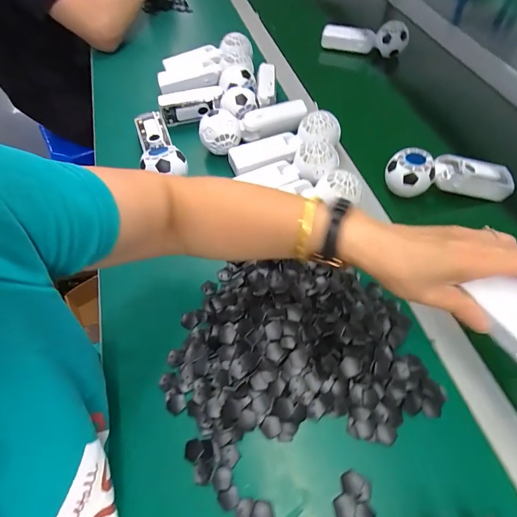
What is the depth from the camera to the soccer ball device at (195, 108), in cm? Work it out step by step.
Opposite edges: (159, 106), (224, 93)
True span parallel to the image plane ≈ 10.8 cm
Span in pixels = √((224 - 159)² + (106 - 93)²) = 66 px
Focal length ≈ 330 px
Distance = focal length × true span / span in pixels = 330 × 10.8 / 66 = 54.0 cm
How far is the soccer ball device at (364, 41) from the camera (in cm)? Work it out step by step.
Opposite edges: (320, 39), (409, 39)
True span parallel to the image plane ≈ 18.5 cm
Span in pixels = 409 - 320 = 89 px
Distance = focal length × true span / span in pixels = 330 × 18.5 / 89 = 68.6 cm
